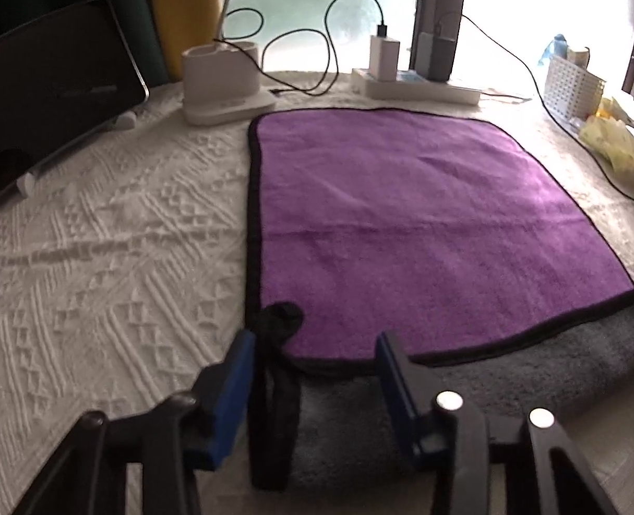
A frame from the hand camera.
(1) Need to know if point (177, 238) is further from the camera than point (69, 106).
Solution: no
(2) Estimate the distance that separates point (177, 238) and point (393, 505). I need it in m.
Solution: 0.184 meters
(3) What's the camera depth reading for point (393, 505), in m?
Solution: 0.094 meters
